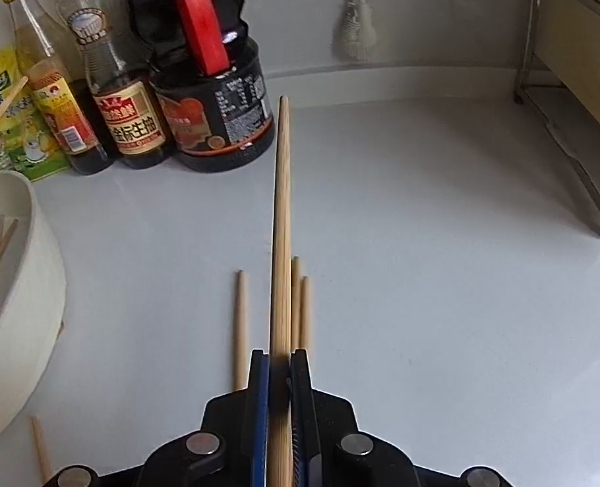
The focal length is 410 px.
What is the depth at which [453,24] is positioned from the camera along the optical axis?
36.1 centimetres

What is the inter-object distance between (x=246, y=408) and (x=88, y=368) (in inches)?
9.14

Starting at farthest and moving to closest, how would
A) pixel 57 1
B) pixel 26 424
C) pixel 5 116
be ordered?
pixel 5 116
pixel 57 1
pixel 26 424

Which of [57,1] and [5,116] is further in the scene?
[5,116]

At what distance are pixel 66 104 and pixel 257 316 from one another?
28.7cm

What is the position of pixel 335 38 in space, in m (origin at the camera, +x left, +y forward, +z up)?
(-0.040, 0.385, 0.215)

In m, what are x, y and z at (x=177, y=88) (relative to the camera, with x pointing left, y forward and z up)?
(0.100, 0.308, 0.130)

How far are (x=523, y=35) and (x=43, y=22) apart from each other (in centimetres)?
49.4

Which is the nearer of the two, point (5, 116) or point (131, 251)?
point (131, 251)

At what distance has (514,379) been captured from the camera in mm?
223

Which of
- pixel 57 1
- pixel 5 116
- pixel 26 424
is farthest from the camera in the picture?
pixel 5 116

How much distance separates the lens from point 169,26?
0.279 metres

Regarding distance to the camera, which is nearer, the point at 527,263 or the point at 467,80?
the point at 527,263

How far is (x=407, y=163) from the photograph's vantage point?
14.06 inches

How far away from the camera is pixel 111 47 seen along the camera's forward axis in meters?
0.304

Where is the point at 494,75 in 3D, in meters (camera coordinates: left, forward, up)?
(-0.221, 0.394, 0.193)

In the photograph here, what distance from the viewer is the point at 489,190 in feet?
1.063

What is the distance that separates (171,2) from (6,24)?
24.6 cm

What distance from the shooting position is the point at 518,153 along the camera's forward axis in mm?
352

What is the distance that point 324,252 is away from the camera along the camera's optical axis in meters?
0.304

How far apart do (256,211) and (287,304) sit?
0.685 ft

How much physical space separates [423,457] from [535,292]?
14.4cm

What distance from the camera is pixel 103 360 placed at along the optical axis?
26.6 centimetres
